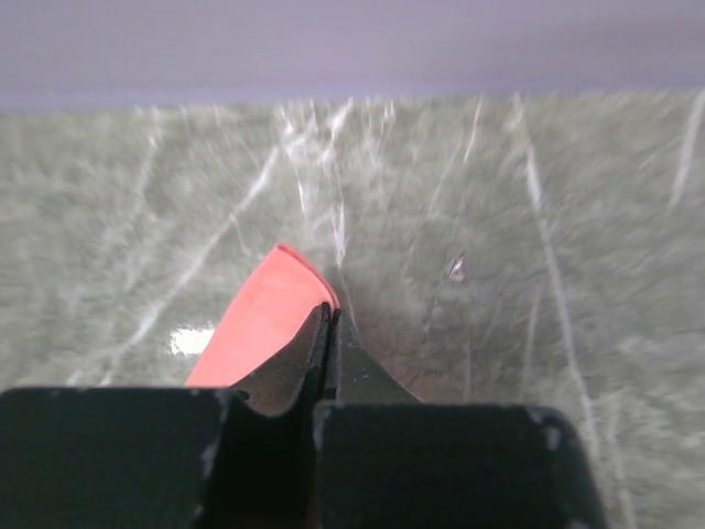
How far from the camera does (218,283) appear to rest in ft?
0.72

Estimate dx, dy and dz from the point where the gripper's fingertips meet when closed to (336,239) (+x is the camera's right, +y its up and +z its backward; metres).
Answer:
(-0.001, 0.032, -0.068)

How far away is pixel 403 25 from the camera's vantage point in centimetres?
21.4

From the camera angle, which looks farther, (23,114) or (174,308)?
(23,114)

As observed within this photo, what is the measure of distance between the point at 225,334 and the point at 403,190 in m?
0.11

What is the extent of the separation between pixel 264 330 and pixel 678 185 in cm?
21.0

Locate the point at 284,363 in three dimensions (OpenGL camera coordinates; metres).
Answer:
(-0.015, -0.021, -0.095)

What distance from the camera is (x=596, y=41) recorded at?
20.9 cm

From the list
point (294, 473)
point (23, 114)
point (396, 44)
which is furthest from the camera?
point (23, 114)

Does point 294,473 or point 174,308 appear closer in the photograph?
point 294,473

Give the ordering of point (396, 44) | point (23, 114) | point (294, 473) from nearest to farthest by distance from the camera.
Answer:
point (294, 473)
point (396, 44)
point (23, 114)

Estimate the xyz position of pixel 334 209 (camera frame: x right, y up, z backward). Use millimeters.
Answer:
(-8, 29, -219)

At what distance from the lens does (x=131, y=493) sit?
0.03 meters

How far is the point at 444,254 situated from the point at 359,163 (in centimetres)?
6.3

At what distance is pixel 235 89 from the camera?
231 millimetres

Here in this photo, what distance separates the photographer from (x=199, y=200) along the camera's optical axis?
8.89 inches

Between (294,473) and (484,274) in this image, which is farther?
(484,274)

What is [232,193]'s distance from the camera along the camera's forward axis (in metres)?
0.23

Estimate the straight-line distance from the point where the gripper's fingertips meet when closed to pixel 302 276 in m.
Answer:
0.05

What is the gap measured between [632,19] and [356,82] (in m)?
0.14

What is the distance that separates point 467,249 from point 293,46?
13.6 cm

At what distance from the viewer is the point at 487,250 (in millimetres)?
210

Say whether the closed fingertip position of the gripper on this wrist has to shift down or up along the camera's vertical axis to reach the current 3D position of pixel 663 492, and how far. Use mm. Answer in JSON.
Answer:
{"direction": "down", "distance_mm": 82}

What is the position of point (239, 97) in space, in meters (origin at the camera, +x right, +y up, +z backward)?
(-0.060, 0.092, -0.232)

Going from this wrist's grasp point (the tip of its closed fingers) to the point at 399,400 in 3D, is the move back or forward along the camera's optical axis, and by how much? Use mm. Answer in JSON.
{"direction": "back", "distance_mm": 73}

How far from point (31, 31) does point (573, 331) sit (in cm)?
30.7

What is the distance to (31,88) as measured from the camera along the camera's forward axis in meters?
0.24
